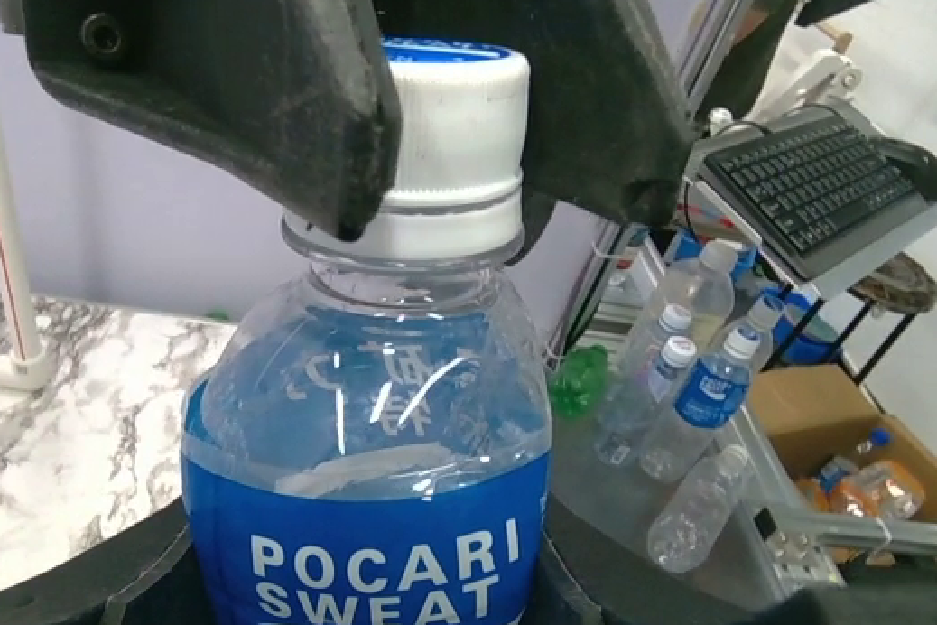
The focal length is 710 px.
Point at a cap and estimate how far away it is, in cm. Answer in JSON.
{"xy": [452, 206], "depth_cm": 8.4}
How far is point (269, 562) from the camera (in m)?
0.089
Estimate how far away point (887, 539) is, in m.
0.856
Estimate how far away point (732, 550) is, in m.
0.819
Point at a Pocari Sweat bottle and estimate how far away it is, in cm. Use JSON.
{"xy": [369, 425], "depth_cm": 8.7}
